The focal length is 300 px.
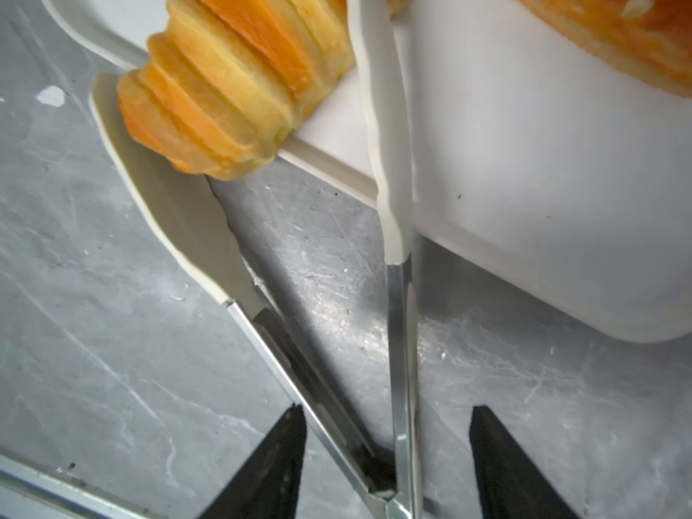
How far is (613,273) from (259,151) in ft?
0.507

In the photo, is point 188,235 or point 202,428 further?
point 202,428

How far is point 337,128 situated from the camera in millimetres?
129

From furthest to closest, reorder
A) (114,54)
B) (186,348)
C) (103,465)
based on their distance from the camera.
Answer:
(103,465), (186,348), (114,54)

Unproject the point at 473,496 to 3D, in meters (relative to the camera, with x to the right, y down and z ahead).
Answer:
(0.029, 0.050, 0.066)

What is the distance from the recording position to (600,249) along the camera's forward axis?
0.385 ft

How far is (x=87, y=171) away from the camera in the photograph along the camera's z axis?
0.160 metres

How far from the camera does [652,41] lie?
3.29 inches

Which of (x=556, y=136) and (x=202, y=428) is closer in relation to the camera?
(x=556, y=136)

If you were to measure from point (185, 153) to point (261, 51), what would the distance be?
0.131ft

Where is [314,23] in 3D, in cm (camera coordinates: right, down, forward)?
(-0.9, -7.0, 9.5)

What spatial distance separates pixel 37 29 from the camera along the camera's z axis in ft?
0.493

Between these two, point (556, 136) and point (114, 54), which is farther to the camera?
point (114, 54)

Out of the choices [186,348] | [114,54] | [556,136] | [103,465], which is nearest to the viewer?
[556,136]

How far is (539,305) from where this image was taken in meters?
0.130

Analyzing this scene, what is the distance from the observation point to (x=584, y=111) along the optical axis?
0.355 feet

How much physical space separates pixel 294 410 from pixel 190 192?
0.096m

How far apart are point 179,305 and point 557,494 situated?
6.57 inches

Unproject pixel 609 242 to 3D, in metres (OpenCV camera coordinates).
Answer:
(0.114, -0.007, 0.116)

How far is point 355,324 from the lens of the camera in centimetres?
14.9

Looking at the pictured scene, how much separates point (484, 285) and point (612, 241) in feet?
0.185

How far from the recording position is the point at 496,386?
0.141 meters

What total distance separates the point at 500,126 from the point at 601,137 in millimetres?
41
